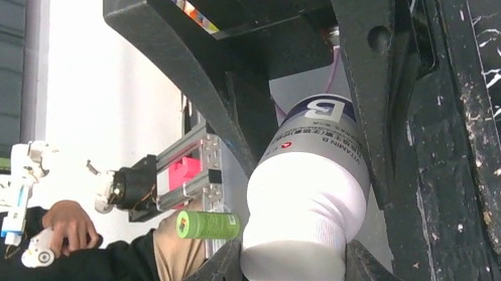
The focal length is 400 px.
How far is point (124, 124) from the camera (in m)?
2.291
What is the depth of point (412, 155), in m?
0.486
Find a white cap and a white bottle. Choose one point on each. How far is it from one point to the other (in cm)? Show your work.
White cap: at (292, 257), depth ≈ 13.6 cm
White bottle: at (308, 187), depth ≈ 14.6 cm
Offset across the image ≈ 2.5 cm
Depth offset = 14.6 − 13.6 = 1.0 cm
Distance = √(offset across the image² + depth offset²) = √(2.5² + 1.0²) = 2.7 cm
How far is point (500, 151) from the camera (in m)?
0.411
